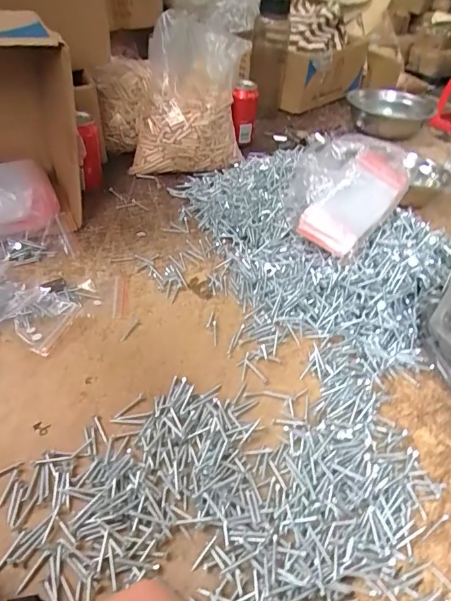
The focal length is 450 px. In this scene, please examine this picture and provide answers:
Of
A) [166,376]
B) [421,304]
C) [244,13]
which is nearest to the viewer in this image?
[166,376]

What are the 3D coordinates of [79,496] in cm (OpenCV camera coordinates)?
(-11.9, 16.0, 36.3)

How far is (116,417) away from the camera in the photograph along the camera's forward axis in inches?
16.66

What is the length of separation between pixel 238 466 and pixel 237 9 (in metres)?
1.33

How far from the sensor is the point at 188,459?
0.39m

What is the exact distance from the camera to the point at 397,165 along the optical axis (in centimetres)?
59.5

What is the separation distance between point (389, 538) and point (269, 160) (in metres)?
0.61

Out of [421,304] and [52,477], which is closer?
[52,477]

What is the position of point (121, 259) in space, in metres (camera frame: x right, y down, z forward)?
(-0.141, -0.055, 0.605)

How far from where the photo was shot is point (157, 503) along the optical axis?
1.184 ft

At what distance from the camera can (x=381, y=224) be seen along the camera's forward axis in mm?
591

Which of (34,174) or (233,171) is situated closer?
(34,174)

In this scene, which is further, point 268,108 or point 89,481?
point 268,108

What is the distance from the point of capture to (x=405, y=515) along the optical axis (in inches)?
14.60

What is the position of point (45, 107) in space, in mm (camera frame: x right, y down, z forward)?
(-244, -262, 604)

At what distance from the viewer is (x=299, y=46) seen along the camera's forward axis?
44.89 inches

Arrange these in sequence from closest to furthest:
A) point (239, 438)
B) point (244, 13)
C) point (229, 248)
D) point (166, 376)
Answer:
point (239, 438) < point (166, 376) < point (229, 248) < point (244, 13)

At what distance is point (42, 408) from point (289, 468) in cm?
23.8

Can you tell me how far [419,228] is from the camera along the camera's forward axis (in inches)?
23.37

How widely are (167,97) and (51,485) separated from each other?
0.65 meters

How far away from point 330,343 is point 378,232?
0.17 meters

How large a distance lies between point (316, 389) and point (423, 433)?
113mm

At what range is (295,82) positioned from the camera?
1089 mm
